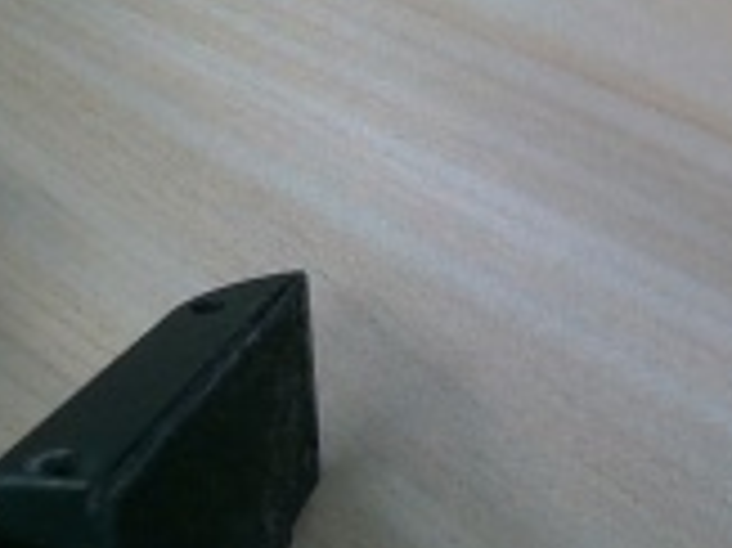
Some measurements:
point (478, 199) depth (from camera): 4.7 inches.
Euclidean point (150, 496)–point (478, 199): 2.5 inches.
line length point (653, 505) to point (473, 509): 0.7 inches.
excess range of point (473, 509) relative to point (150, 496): 1.4 inches.
